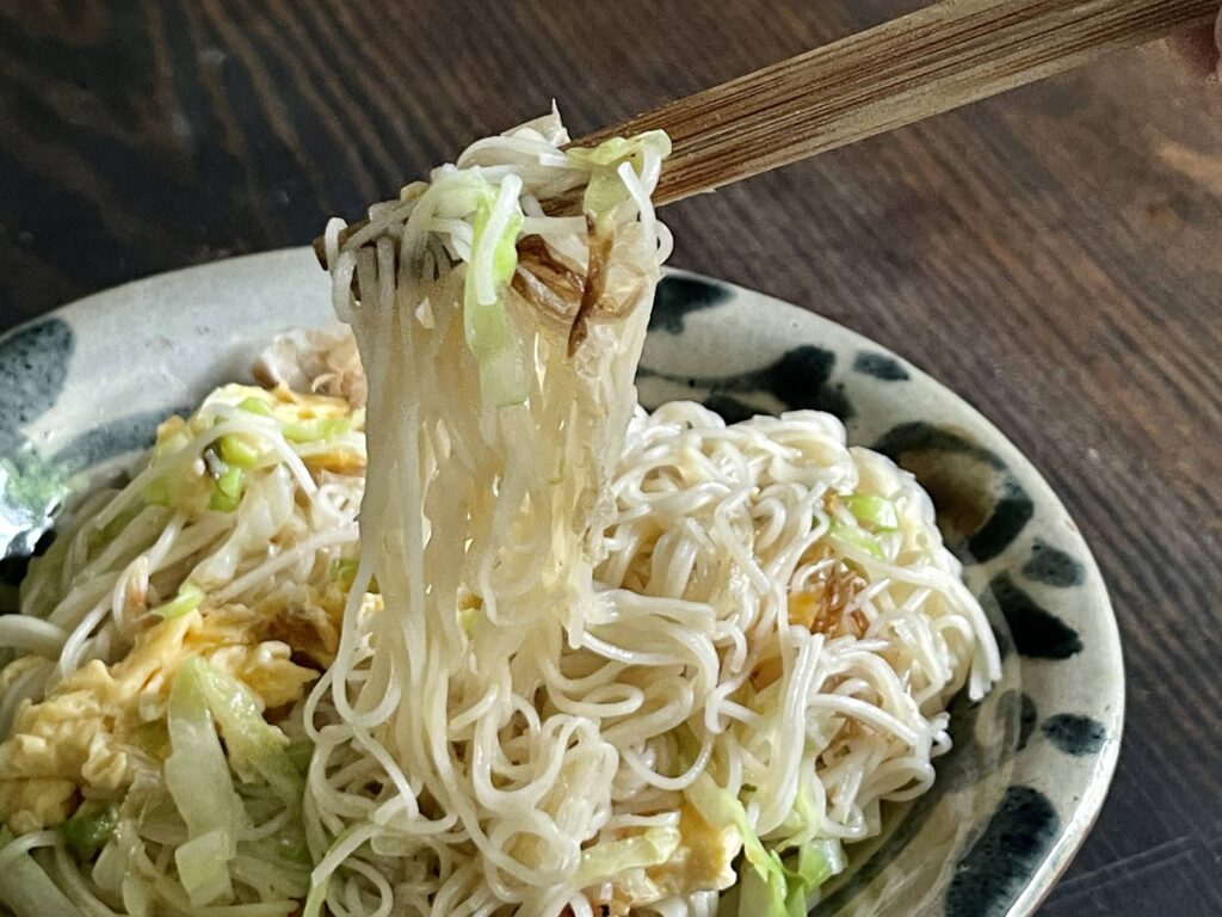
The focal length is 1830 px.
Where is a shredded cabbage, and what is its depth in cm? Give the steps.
Pixel: (202, 793)
Edge pixels: (185, 665), (214, 900)
Size in the image = √((214 - 185)² + (900 - 665)²) = 237 px
Physical size ≈ 4.1 cm
Depth = focal length · physical size / size in the image = 1830 · 4.1 / 237 = 31.7 cm
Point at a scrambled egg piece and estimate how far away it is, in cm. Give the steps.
Pixel: (297, 420)
Edge pixels: (162, 423), (363, 430)
Size in the image = √((363 - 162)² + (430 - 423)²) = 201 px
Physical size ≈ 4.1 cm
Depth = focal length · physical size / size in the image = 1830 · 4.1 / 201 = 37.3 cm
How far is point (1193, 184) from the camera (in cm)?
46.9
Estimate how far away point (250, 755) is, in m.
0.325
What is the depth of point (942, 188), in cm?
46.7
